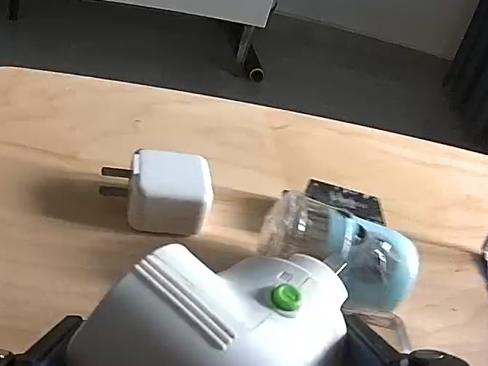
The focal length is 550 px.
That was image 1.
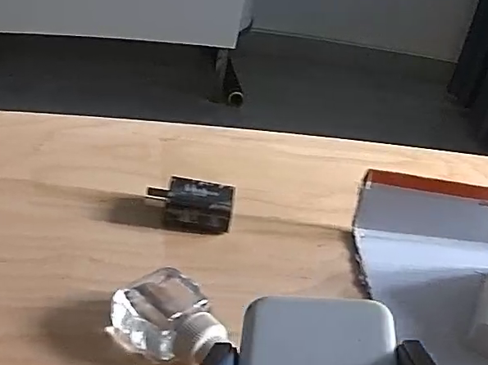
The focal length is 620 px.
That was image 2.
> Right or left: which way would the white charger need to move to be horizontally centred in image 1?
right
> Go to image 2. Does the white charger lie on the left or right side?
right
